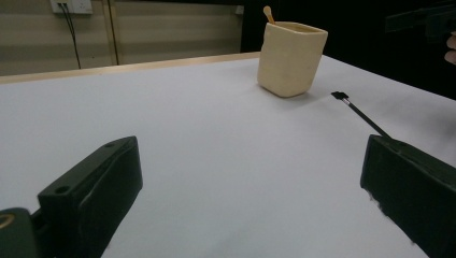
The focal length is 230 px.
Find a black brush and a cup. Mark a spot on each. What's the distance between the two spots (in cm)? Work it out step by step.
Black brush: at (364, 115), depth ≈ 38.4 cm
Cup: at (290, 59), depth ≈ 36.5 cm
Gap across the image ≈ 15.3 cm
Depth gap = 38.4 - 36.5 = 1.9 cm
Straight-line distance = sqrt(gap across the image^2 + depth gap^2) = sqrt(15.3^2 + 1.9^2) = 15.4 cm
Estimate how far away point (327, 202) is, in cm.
22.1
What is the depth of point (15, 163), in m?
0.218
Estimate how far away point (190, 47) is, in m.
1.687
